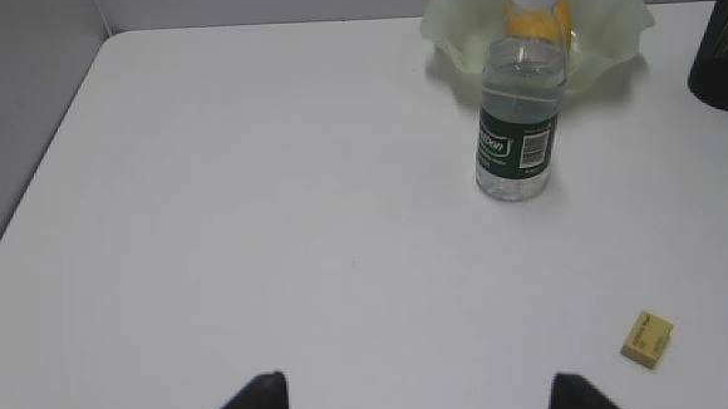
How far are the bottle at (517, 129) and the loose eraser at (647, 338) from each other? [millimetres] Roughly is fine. 166 millimeters
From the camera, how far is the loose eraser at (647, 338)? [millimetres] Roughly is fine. 392 millimeters
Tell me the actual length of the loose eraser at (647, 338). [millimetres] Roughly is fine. 34 millimeters
